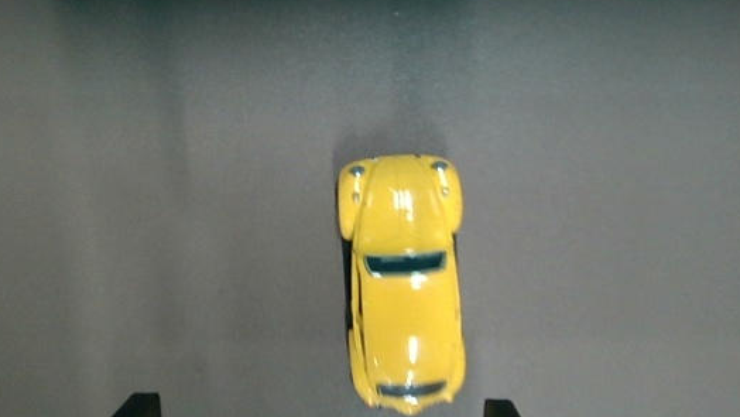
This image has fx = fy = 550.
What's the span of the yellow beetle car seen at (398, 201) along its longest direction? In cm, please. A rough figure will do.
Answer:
roughly 10 cm
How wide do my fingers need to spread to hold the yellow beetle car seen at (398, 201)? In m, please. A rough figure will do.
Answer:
roughly 0.04 m
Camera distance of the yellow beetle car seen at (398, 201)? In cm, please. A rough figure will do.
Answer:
roughly 20 cm
